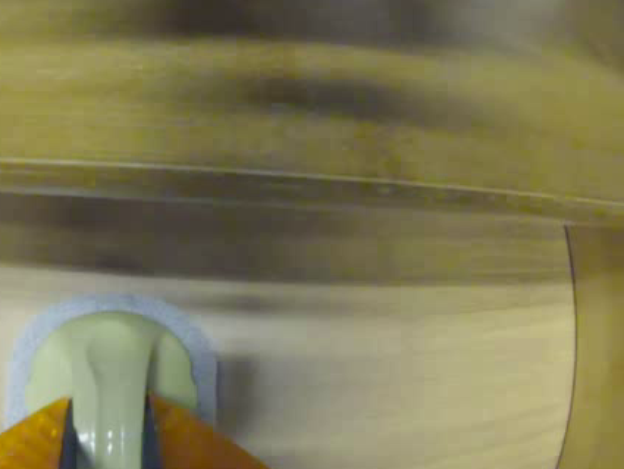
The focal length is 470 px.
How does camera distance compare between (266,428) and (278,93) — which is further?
(266,428)

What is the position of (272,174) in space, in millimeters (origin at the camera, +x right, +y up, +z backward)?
(-7, 12, -82)

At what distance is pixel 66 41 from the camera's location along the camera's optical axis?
8.0cm

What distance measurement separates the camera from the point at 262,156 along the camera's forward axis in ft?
0.271

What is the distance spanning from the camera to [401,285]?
0.215 m

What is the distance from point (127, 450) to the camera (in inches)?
4.01

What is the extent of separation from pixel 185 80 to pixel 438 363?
7.25 inches

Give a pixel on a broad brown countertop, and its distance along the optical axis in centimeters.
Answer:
(153, 46), 8.6 centimeters

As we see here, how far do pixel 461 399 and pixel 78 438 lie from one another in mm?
177

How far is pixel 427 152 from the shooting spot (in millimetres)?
95

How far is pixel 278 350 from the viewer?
7.32 inches

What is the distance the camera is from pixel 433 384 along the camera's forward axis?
20.7 cm

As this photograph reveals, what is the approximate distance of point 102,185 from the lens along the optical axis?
0.251 ft

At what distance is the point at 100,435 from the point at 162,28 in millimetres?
113

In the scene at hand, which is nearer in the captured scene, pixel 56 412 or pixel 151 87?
pixel 151 87

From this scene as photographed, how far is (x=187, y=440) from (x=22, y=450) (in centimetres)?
4.2

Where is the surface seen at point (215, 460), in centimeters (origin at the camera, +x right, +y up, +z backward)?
(-1.8, -6.3, -10.3)

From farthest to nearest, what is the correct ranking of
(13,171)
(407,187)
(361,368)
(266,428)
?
(361,368), (266,428), (407,187), (13,171)
